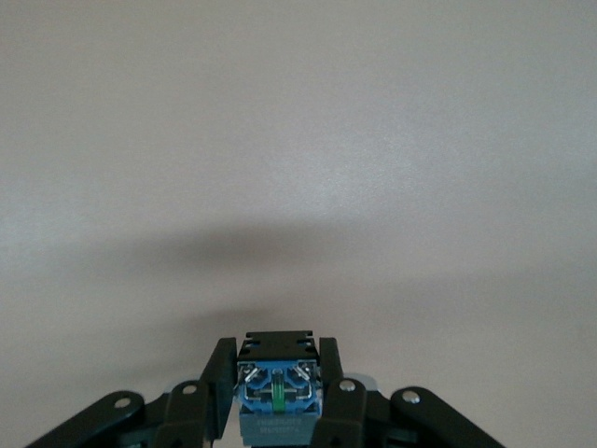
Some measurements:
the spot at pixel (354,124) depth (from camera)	25.4 cm
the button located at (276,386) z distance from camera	15.5 cm
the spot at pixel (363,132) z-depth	25.5 cm
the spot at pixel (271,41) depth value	25.1 cm
